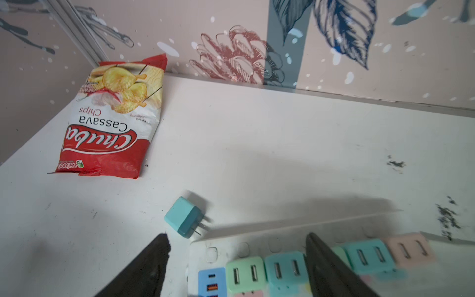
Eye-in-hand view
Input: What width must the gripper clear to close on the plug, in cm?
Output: 4.8 cm.
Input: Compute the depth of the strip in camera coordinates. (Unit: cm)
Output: 16.6 cm.
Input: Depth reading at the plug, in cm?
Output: 24.7 cm.
